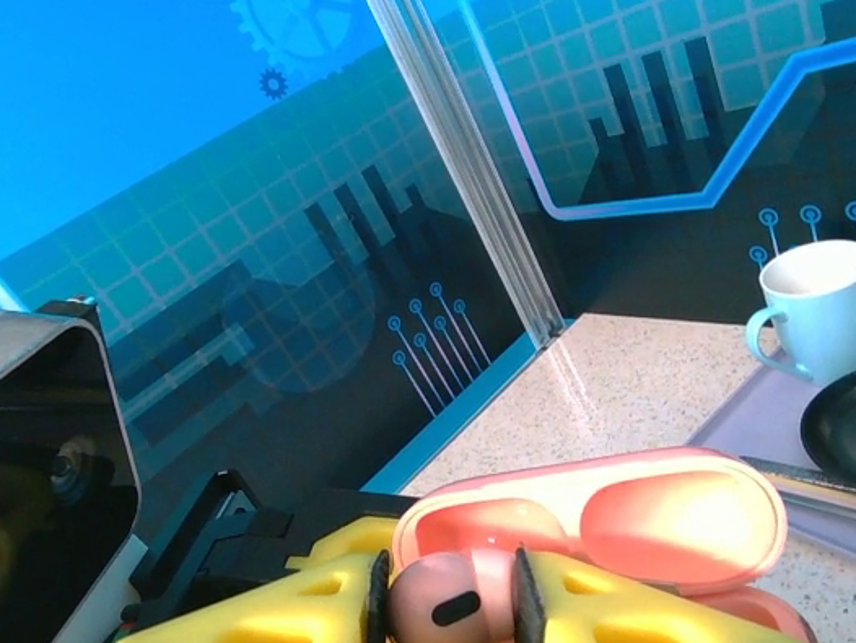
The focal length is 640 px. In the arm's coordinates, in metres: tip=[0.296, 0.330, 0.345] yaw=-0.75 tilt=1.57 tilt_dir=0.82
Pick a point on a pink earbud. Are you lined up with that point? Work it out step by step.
Pink earbud: at (443, 604)
Where the gripper would land, going straight down: (451, 586)
Error right in the image ≈ 0.001 m
Error up in the image ≈ -0.009 m
Image right, in the arm's axes = (cos(yaw), sin(yaw)) = (cos(-0.75), sin(-0.75)) = (0.732, -0.682)
Image up, in the arm's axes = (-sin(yaw), cos(yaw)) = (0.682, 0.732)
Move = error right * image right + error up * image up = 0.001 * (0.732, -0.682) + (-0.009) * (0.682, 0.732) = (-0.005, -0.007) m
New position = tip + move = (0.296, 0.330) + (-0.005, -0.007) = (0.291, 0.323) m
Length of the move = sqrt((-0.005)^2 + (-0.007)^2) = 0.009 m
Lined up (within 0.02 m)? 0.009 < 0.02, so yes
